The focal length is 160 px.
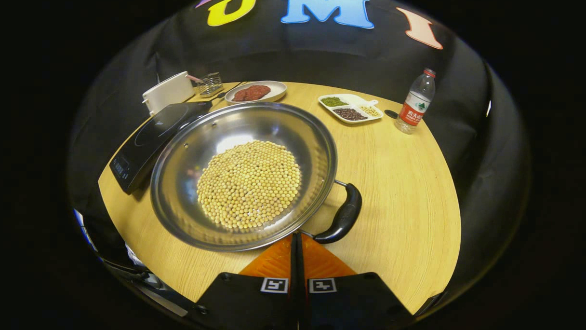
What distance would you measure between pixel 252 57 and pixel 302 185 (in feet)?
2.283

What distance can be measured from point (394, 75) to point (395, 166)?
0.471 m

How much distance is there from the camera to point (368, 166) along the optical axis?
0.859ft

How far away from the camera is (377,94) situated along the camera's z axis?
0.509 meters

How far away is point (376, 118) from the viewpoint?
0.343 metres

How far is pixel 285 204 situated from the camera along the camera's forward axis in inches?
7.88

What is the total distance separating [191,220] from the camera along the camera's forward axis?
6.46 inches

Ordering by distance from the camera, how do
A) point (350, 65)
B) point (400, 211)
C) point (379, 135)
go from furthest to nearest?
point (350, 65) > point (379, 135) > point (400, 211)

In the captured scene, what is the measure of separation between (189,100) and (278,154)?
58.8cm

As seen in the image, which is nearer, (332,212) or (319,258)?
(319,258)

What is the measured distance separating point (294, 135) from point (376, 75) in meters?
0.506

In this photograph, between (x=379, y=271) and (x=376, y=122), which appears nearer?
(x=379, y=271)

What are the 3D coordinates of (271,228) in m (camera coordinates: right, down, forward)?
(-0.027, 0.088, 0.174)

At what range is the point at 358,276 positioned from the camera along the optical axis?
2.34 inches

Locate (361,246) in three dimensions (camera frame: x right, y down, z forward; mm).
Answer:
(90, 123, 165)

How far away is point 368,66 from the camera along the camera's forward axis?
428 mm

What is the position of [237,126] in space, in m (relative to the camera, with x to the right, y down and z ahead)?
(-0.107, -0.086, 0.279)

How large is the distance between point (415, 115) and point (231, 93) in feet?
1.878

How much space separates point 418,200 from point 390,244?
0.110 metres

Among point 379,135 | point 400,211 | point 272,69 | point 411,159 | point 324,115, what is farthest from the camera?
point 272,69

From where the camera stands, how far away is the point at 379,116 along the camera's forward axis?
1.181ft

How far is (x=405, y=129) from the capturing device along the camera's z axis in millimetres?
327

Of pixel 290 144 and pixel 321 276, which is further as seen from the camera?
pixel 290 144
